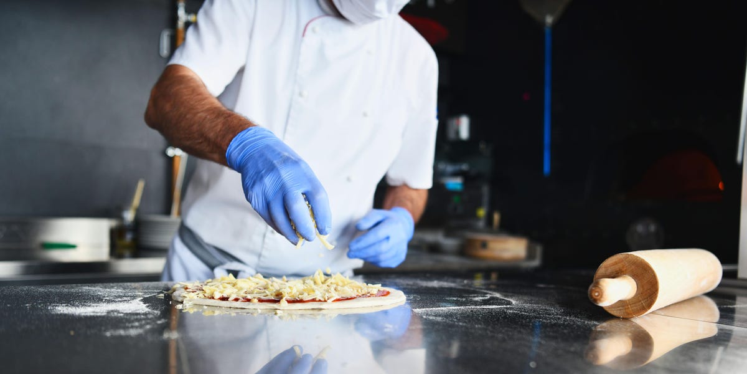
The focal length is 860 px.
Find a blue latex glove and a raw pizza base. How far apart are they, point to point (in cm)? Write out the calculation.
Blue latex glove: pixel (279, 184), depth ~ 115.0 cm
Raw pizza base: pixel (307, 305), depth ~ 104.8 cm
Difference across the image ~ 15.3 cm
Depth difference = 115.0 - 104.8 = 10.2 cm
Distance = sqrt(difference across the image**2 + depth difference**2) = sqrt(15.3**2 + 10.2**2) = 18.4 cm
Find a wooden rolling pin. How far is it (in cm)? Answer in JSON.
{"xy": [653, 279], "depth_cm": 107.8}
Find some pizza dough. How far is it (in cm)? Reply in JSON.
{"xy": [287, 292], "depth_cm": 108.3}
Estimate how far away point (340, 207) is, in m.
1.422
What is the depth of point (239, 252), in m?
1.362
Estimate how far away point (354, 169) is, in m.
1.427
